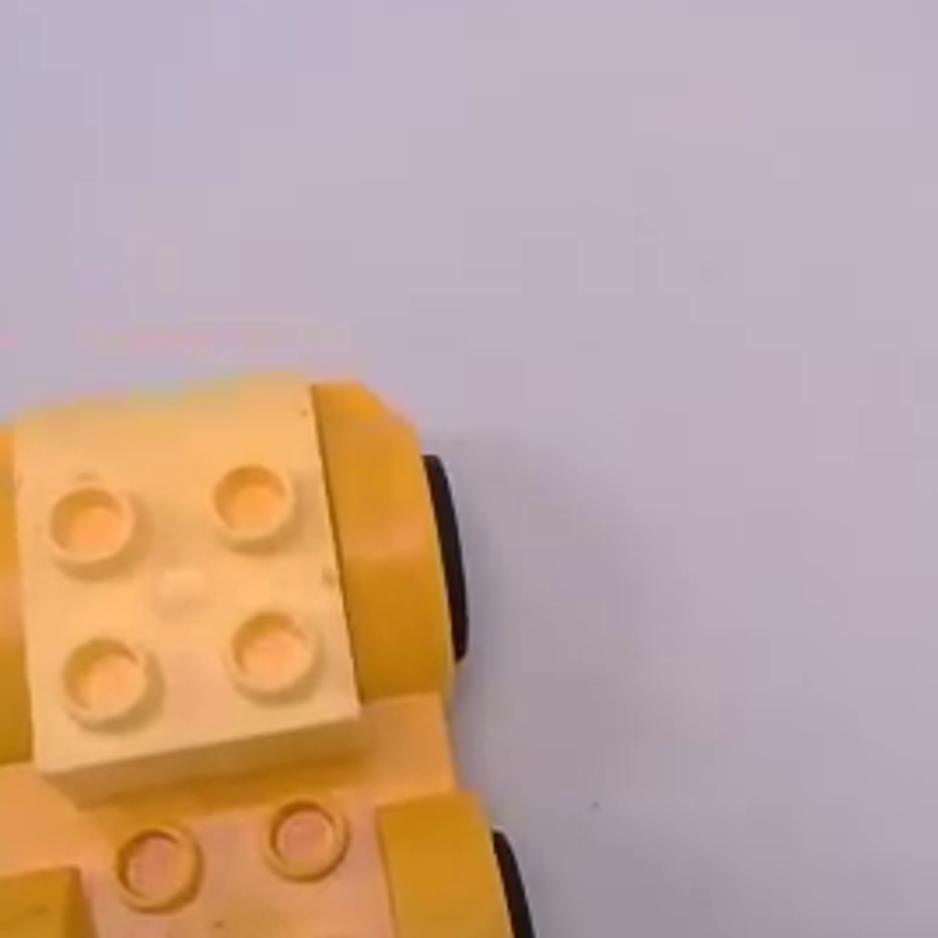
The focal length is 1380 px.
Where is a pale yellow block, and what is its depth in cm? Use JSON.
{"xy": [180, 551], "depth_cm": 14.0}
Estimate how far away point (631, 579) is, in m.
0.19
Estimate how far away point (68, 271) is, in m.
0.19
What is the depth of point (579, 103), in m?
0.22
